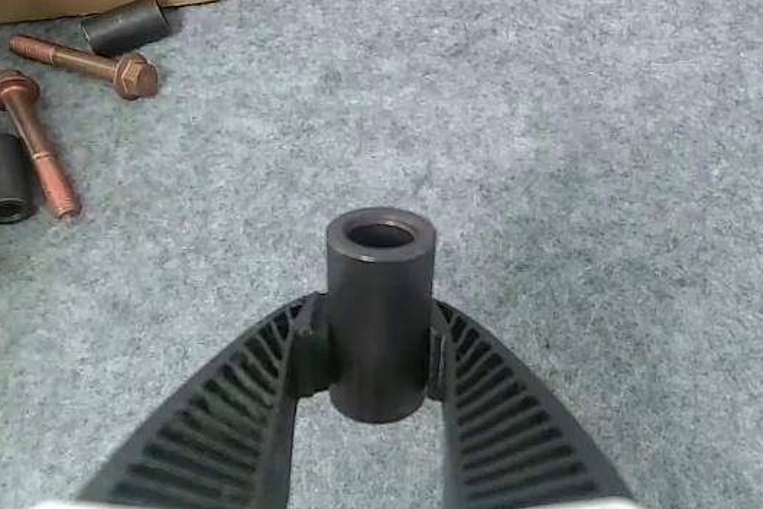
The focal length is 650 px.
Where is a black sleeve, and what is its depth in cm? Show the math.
Position in the image: (379, 302)
Endpoints: (376, 423), (381, 207)
Apparent size = sqrt((381 - 376)^2 + (423 - 207)^2) = 216 px
True size: about 4.1 cm
Distance from the camera = focal length * true size / apparent size = 650 * 4.1 / 216 = 12.3 cm
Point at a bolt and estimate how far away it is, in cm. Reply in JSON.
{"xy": [81, 64], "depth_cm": 28.6}
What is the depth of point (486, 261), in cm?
25.2
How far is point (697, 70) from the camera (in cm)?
28.7
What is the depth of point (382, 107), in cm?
28.4
